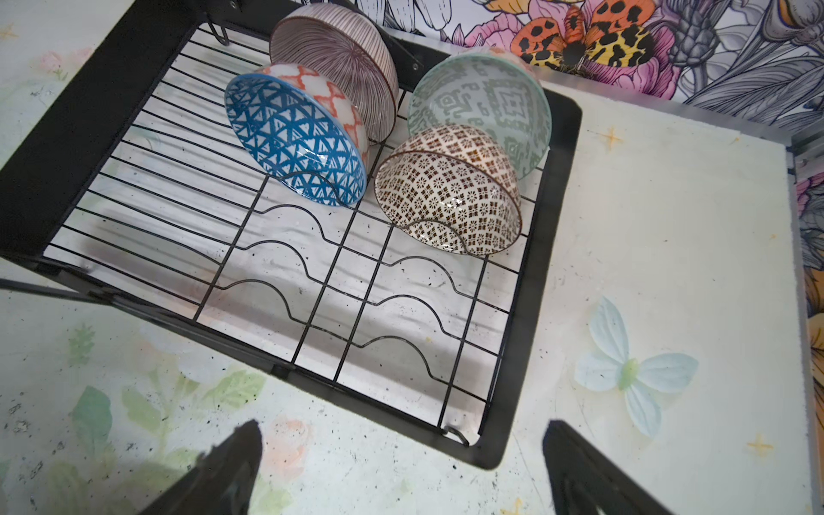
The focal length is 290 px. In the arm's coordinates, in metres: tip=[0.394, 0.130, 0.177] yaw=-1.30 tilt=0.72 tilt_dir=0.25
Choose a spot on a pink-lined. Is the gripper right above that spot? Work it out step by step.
Pink-lined: at (338, 58)
Going straight down, the gripper lands at: (397, 385)
Gap right in the picture: about -0.057 m
Gap up in the picture: about 0.276 m
Picture right, in the arm's axes = (cos(yaw), sin(yaw)) = (cos(-1.30), sin(-1.30)) = (0.267, -0.964)
Picture up, in the arm's axes = (-sin(yaw), cos(yaw)) = (0.964, 0.267)
Move = gap right * picture right + gap up * picture up = -0.057 * (0.267, -0.964) + 0.276 * (0.964, 0.267) = (0.251, 0.129) m
New position = tip + move = (0.394, 0.130) + (0.251, 0.129) = (0.645, 0.259) m
Length of the move = sqrt(0.251^2 + 0.129^2) = 0.282 m
Lined up (within 0.02 m)? 0.282 >= 0.02, so no
